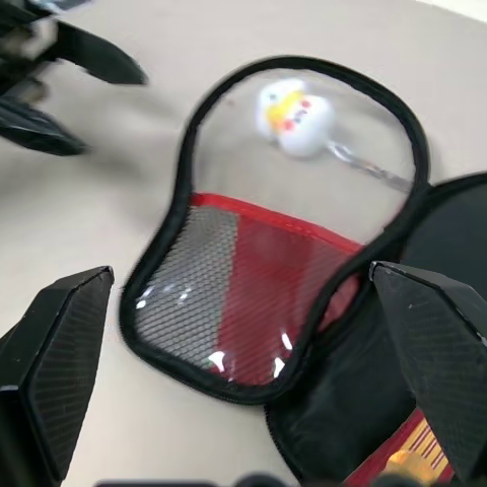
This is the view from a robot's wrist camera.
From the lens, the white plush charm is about 30.9 cm away.
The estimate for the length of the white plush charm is 6.9 cm.
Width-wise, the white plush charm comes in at 4.5 cm.
